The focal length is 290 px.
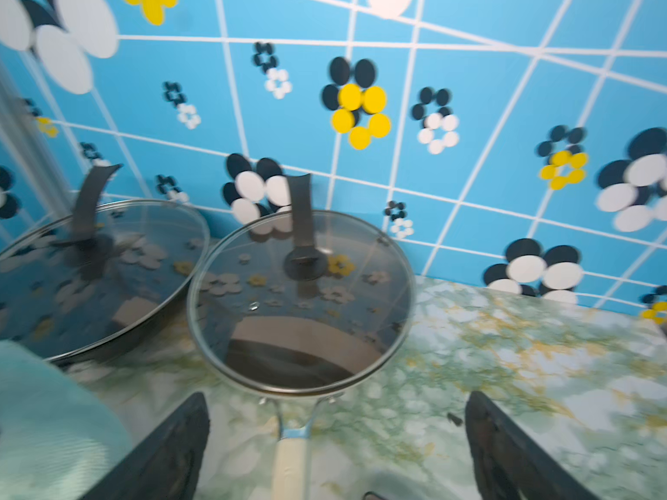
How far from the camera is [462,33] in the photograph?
1.115 ft

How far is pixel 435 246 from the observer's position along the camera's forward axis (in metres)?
0.51

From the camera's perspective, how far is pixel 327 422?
14.46 inches

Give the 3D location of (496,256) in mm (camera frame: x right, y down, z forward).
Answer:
(279, 9, 504)

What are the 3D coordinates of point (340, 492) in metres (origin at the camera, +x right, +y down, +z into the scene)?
(0.007, 0.242, 0.316)

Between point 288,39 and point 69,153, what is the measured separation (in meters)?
0.48

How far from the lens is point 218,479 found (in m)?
0.32

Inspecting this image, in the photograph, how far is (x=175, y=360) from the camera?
1.346ft

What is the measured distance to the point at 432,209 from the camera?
47.5 cm

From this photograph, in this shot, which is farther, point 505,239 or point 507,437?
point 505,239

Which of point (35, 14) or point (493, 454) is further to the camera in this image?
point (35, 14)

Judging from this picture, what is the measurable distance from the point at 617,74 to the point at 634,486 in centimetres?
44.2

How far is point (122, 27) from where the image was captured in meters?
0.40

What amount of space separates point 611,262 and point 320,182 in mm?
481

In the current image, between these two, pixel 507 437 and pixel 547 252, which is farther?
pixel 547 252

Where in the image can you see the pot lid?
(301, 304)

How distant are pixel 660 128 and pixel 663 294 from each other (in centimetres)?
28.4

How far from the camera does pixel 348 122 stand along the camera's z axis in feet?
1.38
